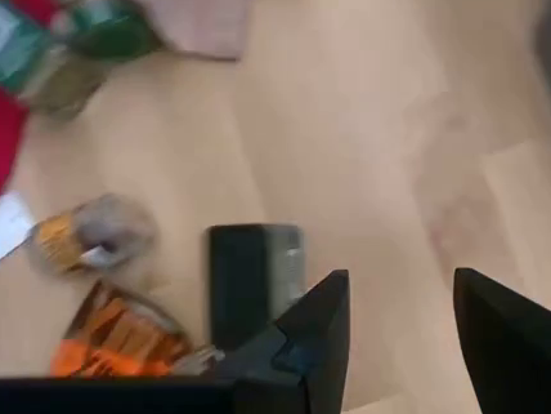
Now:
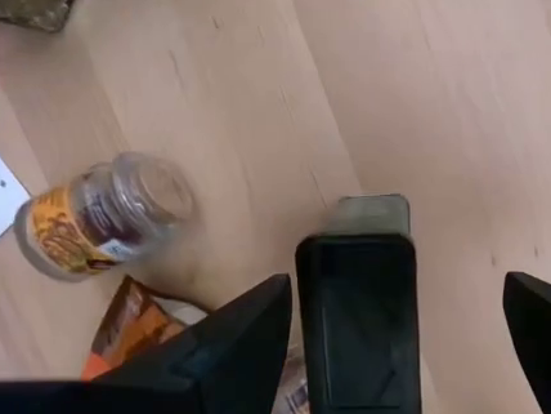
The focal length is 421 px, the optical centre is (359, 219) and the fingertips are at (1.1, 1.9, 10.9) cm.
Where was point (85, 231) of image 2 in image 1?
[77, 242]
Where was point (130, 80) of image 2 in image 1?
[119, 150]
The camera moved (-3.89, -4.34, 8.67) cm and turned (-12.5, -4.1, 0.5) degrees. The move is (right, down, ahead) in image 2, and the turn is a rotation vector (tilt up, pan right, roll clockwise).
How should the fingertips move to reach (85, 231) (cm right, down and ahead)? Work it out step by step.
In image 1: (77, 242)
Lens distortion: small
With the camera's turn undone = (77, 242) rotated by (12.5, 4.1, -0.5) degrees = (116, 153)
Disparity in y = 153 - 231 = -78 px
Pixels from centre = 153 - 219 = -66 px
Depth = (focal length · move down - pixels from centre · move ahead) / disparity = (421 · (-4.34) - (-66) · 8.67) / (-78) = (-1827.14 - (-572.22)) / (-78) = -1254.92 / (-78) = 16.1 cm
Right of the camera = (x - centre x) · depth / focal length = (85 - 359) · 16.1 / 421 = -10.5 cm
Down from the camera = (y - centre y) · depth / focal length = (231 - 219) · 16.1 / 421 = 0.5 cm
Offset = (right, down, depth) - fingertips = (-10.5, 0.5, 16.1) - (1.1, 1.9, 10.9) = (-11.6, -1.4, 5.2) cm
Between the fingers? no
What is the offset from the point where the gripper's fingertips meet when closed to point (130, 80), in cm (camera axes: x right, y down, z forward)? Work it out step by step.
In image 1: (119, 150)
Lens distortion: small
With the camera's turn undone = (119, 150) rotated by (12.5, 4.1, -0.5) degrees = (143, 57)
Disparity in y = 57 - 80 = -23 px
Pixels from centre = 57 - 219 = -162 px
Depth = (focal length · move down - pixels from centre · move ahead) / disparity = (421 · (-4.34) - (-162) · 8.67) / (-23) = (-1827.14 - (-1404.54)) / (-23) = -422.6 / (-23) = 18.4 cm
Right of the camera = (x - centre x) · depth / focal length = (130 - 359) · 18.4 / 421 = -10.0 cm
Down from the camera = (y - centre y) · depth / focal length = (80 - 219) · 18.4 / 421 = -6.1 cm
Offset = (right, down, depth) - fingertips = (-10.0, -6.1, 18.4) - (1.1, 1.9, 10.9) = (-11.1, -8.0, 7.5) cm
Between the fingers? no
